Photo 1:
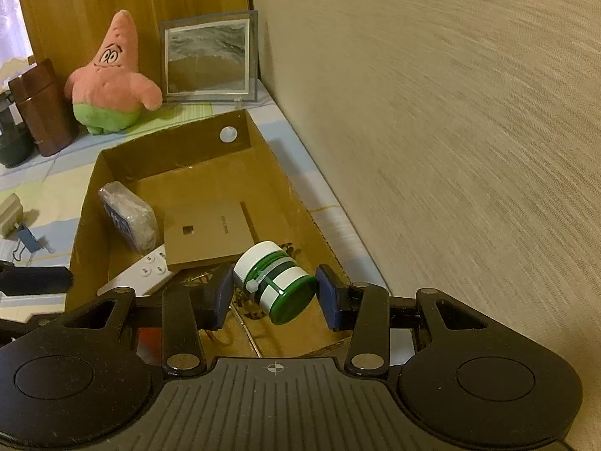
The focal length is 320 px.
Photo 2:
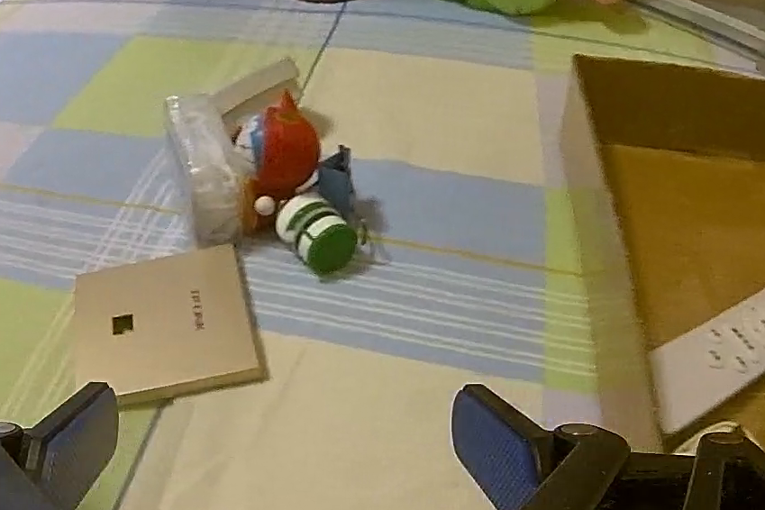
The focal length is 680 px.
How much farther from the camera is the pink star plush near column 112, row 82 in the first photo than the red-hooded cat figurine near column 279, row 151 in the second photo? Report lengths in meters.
0.153 m

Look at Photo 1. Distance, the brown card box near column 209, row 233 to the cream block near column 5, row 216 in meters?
0.339 m

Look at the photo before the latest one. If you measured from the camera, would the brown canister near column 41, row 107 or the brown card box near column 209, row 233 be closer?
the brown card box

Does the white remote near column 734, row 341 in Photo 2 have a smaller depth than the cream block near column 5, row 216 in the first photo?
yes

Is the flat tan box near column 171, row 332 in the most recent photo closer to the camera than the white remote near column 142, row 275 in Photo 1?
no

